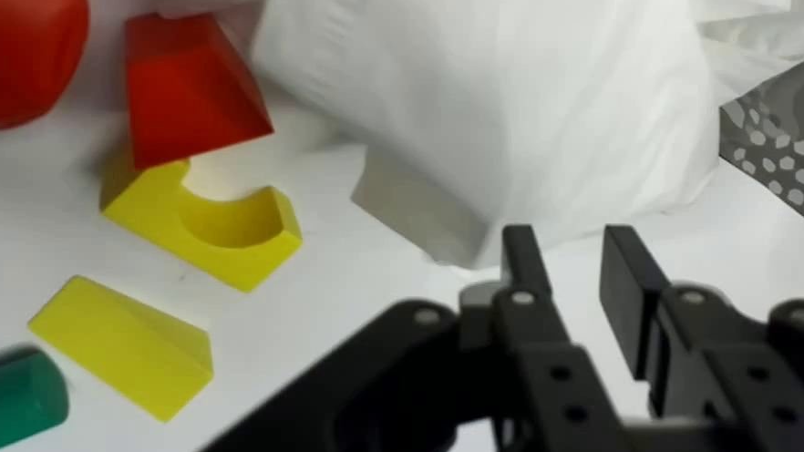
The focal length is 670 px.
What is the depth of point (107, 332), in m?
0.252
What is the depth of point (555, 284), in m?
0.347
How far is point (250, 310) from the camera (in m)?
0.281
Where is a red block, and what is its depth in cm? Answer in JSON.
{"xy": [196, 99], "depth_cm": 18.5}
